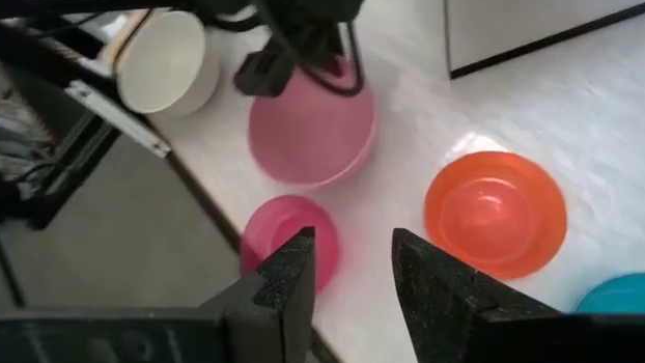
Prompt: Distance from point (330,118) to the magenta bowl near (283,220)? A rough figure will do. Write numbers in words.
Response: six inches

Prompt: What's the depth to the magenta bowl near (283,220)? A rough figure will do. Write numbers in words.
Response: seventeen inches

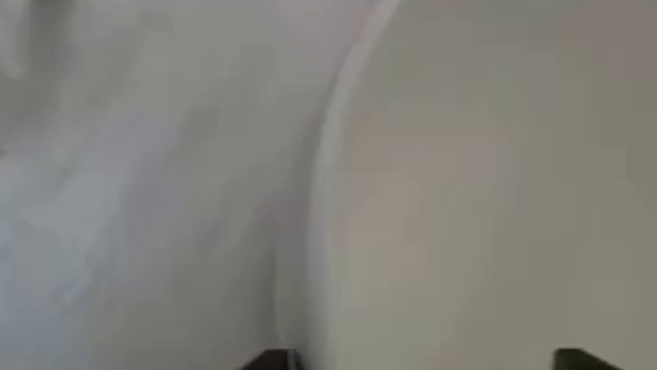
Prompt: Distance from point (260,301) to point (159,81)? A rough figure will do. Write numbers in words.
Response: two inches

Prompt: What's the depth to point (180,13)? A rough figure will do. Write numbers in words.
Response: seven inches

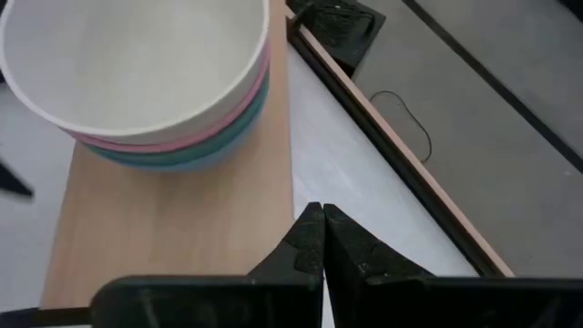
Prompt: Distance from the shelf board near (273,210) to point (378,56)? A rough figure will do. Write numbers in words.
Response: sixty-six inches

Prompt: What's the depth to point (436,192)? A rough figure will do. Write numbers in words.
Response: eighteen inches

